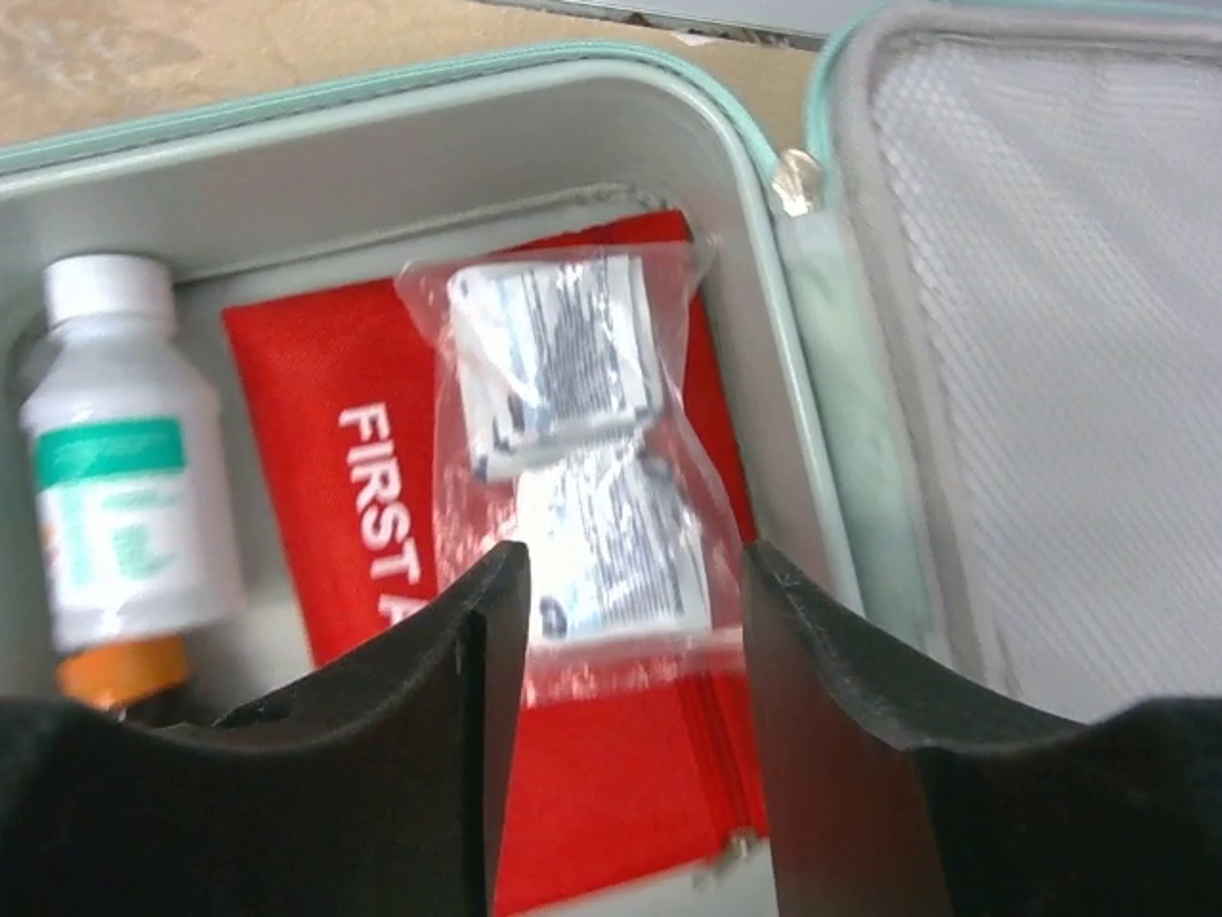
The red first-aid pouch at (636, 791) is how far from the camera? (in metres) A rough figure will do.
0.23
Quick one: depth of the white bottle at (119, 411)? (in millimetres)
205
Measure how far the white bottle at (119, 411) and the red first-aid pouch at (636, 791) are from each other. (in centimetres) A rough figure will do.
17
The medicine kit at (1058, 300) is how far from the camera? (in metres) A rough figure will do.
0.20
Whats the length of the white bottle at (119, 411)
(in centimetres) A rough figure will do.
10
